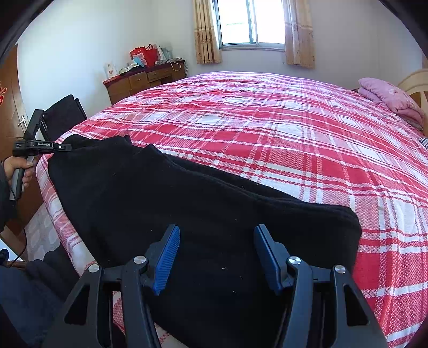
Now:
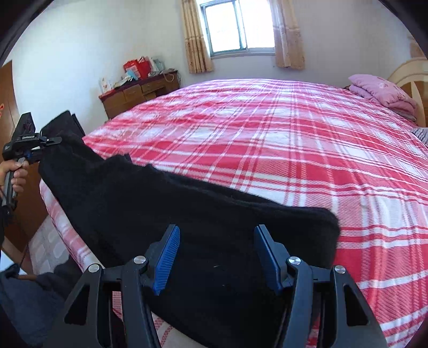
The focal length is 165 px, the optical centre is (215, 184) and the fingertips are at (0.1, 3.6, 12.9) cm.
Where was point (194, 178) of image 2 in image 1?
[200, 164]
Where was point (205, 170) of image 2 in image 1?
[212, 156]
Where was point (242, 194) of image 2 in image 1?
[254, 184]
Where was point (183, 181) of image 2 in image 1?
[188, 166]
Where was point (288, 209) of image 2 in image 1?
[303, 205]
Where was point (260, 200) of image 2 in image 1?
[273, 193]
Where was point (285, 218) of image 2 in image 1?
[295, 215]
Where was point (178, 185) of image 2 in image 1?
[182, 170]
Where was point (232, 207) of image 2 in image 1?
[238, 202]
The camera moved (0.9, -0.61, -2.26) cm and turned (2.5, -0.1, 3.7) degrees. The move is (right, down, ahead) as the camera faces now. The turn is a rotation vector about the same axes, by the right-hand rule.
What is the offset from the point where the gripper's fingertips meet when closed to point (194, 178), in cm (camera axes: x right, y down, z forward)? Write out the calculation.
Same point in image 1: (200, 164)
Lens distortion: small
Corrected for the turn = (200, 164) rotated by (-2.5, 0.1, -3.7) degrees = (199, 172)
Parallax in y = 172 − 178 = -6 px, too small to triangulate
Estimated depth ≈ 21.5 cm
Right of the camera = (x − centre x) × depth / focal length = (194 − 215) × 21.5 / 165 = -2.7 cm
Down from the camera = (y − centre y) × depth / focal length = (178 − 184) × 21.5 / 165 = -0.8 cm
From the fingertips = (right, down, depth) − fingertips = (-2.7, -0.8, 21.5) − (0.1, 3.6, 12.9) = (-2.8, -4.4, 8.6) cm
If I closed now, would that point be between the fingertips? no
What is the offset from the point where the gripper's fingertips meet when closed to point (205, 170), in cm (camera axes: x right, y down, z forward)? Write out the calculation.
Same point in image 1: (212, 156)
Lens distortion: small
Corrected for the turn = (212, 156) rotated by (-2.5, 0.1, -3.7) degrees = (211, 164)
Parallax in x = 211 − 205 = 6 px, too small to triangulate
Estimated depth ≈ 23.6 cm
Right of the camera = (x − centre x) × depth / focal length = (205 − 215) × 23.6 / 165 = -1.4 cm
Down from the camera = (y − centre y) × depth / focal length = (170 − 184) × 23.6 / 165 = -2.0 cm
From the fingertips = (right, down, depth) − fingertips = (-1.4, -2.0, 23.6) − (0.1, 3.6, 12.9) = (-1.5, -5.6, 10.7) cm
If I closed now, would that point be between the fingertips? no
